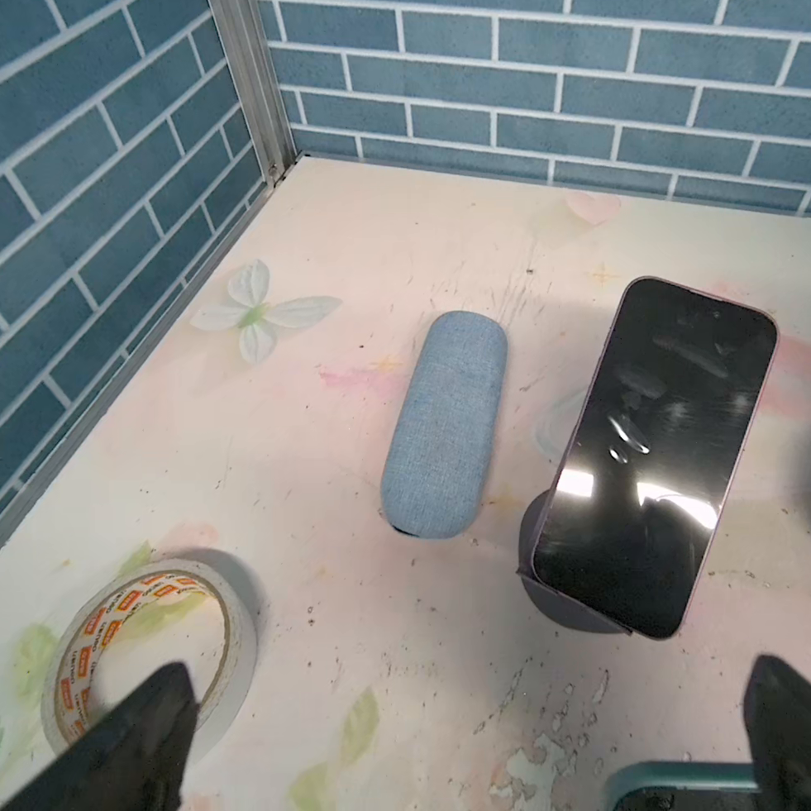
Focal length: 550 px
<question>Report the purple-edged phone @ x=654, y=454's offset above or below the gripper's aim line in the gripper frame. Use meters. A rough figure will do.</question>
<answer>down 0.06</answer>
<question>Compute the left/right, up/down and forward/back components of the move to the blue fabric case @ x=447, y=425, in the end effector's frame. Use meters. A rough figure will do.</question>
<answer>left 0.01, down 0.10 and forward 0.23</answer>
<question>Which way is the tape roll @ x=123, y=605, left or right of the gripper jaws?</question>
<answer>left</answer>
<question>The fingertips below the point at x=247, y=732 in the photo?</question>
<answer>no</answer>
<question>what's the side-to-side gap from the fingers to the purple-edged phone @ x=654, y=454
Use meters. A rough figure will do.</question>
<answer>right 0.09</answer>
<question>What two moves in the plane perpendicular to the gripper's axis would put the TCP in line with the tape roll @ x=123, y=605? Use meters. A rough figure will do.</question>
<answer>left 0.18 and down 0.16</answer>
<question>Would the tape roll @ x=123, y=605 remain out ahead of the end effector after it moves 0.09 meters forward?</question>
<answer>yes</answer>
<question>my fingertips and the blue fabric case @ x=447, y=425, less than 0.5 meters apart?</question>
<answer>yes</answer>
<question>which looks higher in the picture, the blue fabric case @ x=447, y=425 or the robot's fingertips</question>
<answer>the blue fabric case @ x=447, y=425</answer>
